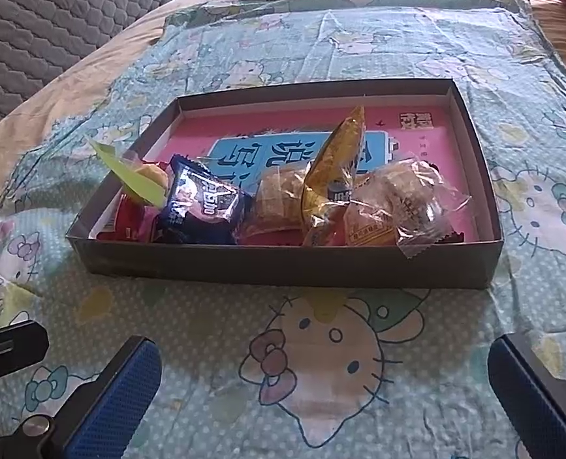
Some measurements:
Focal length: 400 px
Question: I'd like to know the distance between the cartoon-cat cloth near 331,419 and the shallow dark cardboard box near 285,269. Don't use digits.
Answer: Four inches.

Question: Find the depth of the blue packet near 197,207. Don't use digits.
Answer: Ten inches.

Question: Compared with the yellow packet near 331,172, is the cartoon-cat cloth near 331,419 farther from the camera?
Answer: No.

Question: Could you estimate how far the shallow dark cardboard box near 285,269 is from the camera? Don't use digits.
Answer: Nine inches.

